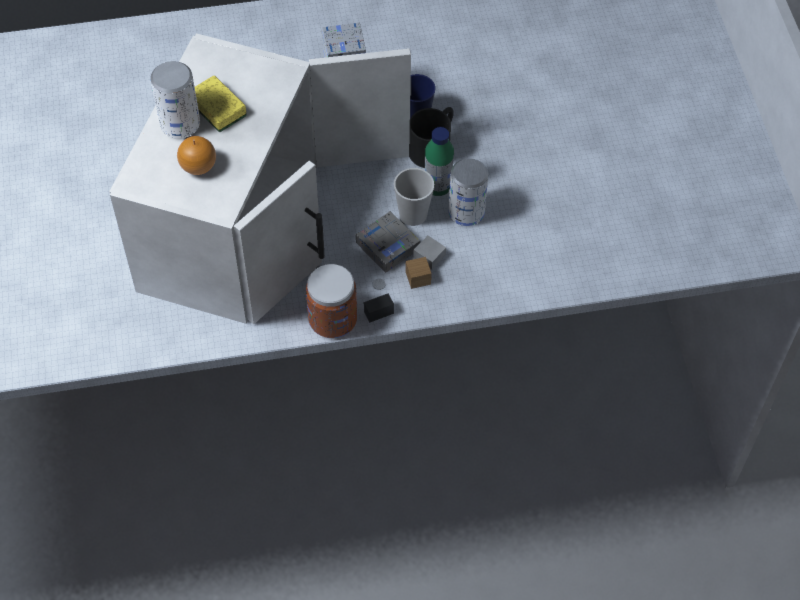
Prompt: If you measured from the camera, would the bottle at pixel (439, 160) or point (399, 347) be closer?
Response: bottle at pixel (439, 160)

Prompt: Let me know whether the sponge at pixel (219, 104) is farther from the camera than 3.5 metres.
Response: No.

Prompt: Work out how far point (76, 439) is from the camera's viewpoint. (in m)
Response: 3.42

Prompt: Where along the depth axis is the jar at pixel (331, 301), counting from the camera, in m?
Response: 2.44

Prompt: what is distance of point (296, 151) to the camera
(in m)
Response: 2.69

